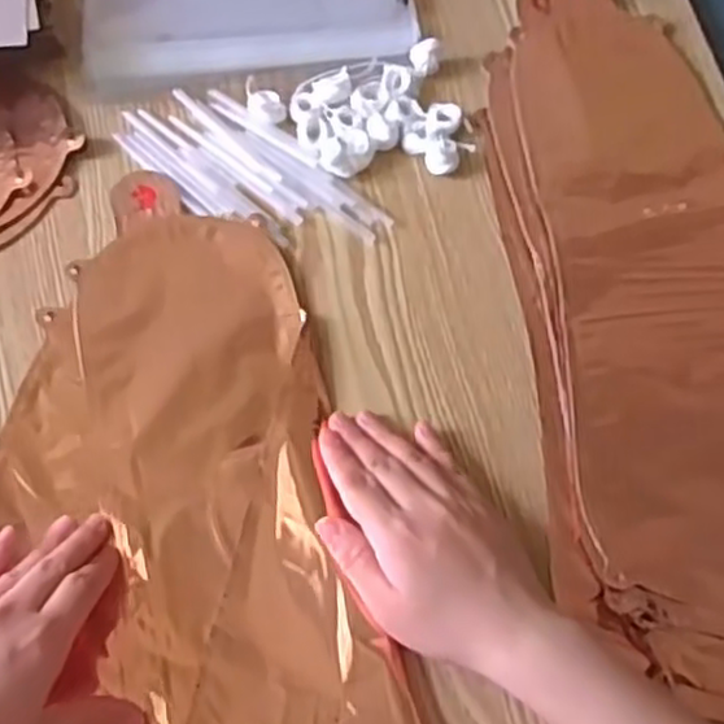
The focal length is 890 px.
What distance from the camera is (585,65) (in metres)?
0.587

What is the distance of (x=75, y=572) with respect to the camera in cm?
39.6

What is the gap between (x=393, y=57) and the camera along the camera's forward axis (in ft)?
1.899

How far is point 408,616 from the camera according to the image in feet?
1.312

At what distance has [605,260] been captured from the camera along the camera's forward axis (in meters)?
0.535

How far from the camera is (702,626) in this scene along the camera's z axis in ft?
1.459

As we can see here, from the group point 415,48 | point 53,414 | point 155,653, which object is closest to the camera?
point 155,653

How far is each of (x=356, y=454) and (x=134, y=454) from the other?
4.59 inches

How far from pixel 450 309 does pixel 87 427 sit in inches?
8.34

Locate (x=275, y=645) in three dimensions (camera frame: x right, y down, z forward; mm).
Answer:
(-42, 137, 415)

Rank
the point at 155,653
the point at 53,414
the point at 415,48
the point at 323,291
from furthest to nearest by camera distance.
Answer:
the point at 415,48, the point at 323,291, the point at 53,414, the point at 155,653

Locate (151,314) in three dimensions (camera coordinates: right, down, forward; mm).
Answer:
(-118, -26, 493)

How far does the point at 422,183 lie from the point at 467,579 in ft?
0.823

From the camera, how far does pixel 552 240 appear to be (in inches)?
21.19

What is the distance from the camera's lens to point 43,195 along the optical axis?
521mm

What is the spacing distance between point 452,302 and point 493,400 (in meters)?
0.063

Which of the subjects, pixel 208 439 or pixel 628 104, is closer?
pixel 208 439

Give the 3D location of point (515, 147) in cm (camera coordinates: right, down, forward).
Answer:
(8.9, -12.4, 56.4)

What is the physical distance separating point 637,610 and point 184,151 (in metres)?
0.359

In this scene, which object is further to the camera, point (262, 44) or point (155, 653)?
point (262, 44)

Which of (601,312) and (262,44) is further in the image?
(262,44)

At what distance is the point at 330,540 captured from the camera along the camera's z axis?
426mm

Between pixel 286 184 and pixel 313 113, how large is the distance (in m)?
0.051
